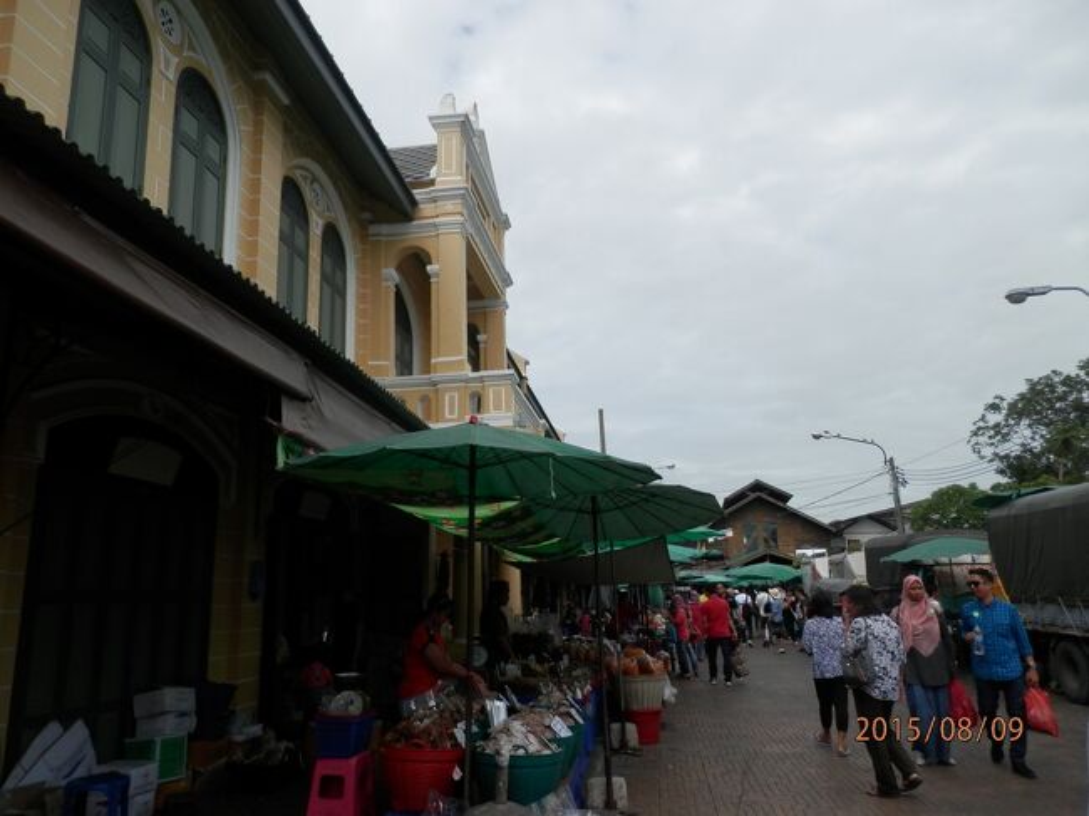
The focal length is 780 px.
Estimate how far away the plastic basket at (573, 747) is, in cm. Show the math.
Edges: (575, 725), (566, 776)
Real span ≈ 38.0 cm
Apparent span = √((575 − 566)² + (776 − 725)²) = 52 px
Distance from the camera = focal length × real span ÷ apparent span = 780 × 38.0 ÷ 52 = 570.0 cm
